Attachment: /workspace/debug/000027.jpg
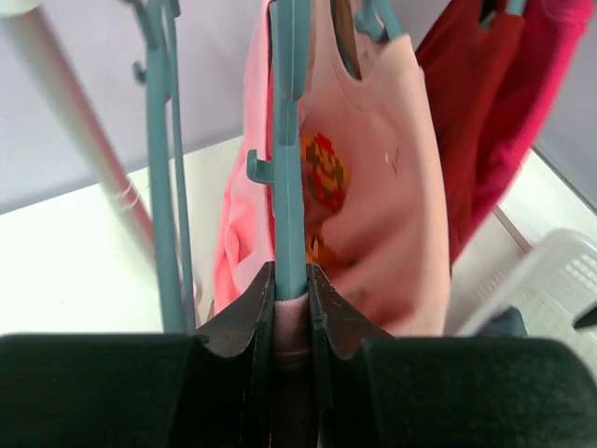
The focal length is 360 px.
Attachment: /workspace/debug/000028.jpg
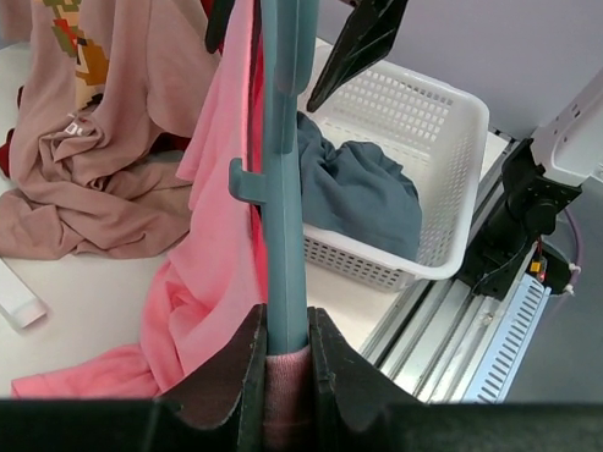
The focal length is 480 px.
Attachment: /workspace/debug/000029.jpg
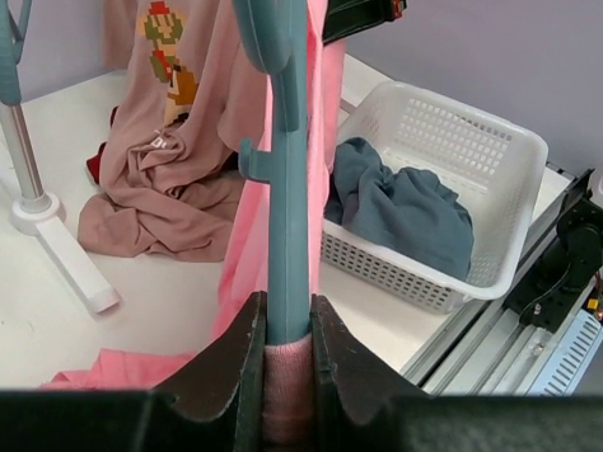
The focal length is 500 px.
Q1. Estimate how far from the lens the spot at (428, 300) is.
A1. 588mm

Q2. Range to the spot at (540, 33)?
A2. 834mm

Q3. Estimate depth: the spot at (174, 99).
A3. 574mm

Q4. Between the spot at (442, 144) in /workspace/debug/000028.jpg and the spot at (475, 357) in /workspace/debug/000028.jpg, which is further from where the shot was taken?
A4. the spot at (442, 144) in /workspace/debug/000028.jpg

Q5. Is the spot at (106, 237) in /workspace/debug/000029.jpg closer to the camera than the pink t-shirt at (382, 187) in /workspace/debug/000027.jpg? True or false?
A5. false

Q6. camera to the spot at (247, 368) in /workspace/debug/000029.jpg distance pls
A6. 88mm

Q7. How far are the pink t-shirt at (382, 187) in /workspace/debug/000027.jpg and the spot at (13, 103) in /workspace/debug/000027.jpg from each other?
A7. 477mm

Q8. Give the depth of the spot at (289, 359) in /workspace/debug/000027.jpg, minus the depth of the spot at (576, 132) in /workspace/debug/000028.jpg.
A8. -377mm

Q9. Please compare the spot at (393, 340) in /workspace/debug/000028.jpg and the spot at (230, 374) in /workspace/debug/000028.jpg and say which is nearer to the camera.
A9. the spot at (230, 374) in /workspace/debug/000028.jpg

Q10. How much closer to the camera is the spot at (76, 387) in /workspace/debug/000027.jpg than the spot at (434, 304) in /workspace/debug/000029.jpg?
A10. 556mm

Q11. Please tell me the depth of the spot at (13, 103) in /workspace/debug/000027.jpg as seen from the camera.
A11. 448mm

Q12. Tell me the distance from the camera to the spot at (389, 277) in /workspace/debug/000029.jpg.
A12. 586mm

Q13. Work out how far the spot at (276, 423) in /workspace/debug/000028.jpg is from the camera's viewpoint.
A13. 106mm

